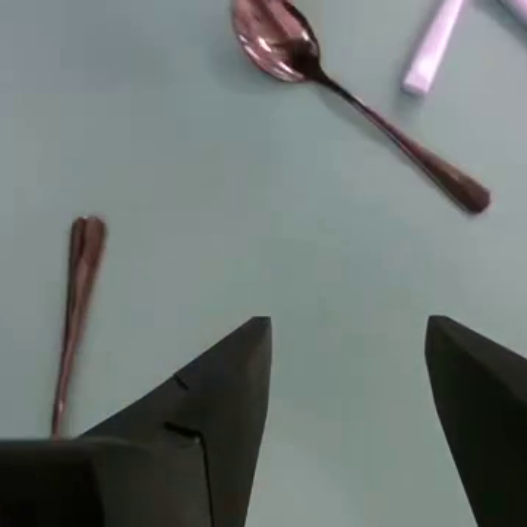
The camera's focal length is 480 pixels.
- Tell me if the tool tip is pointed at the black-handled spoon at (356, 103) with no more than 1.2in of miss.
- no
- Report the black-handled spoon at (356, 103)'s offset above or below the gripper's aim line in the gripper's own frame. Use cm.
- The gripper should go 4.5cm up.
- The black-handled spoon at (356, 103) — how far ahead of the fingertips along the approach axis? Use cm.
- About 17.7cm, forward only.
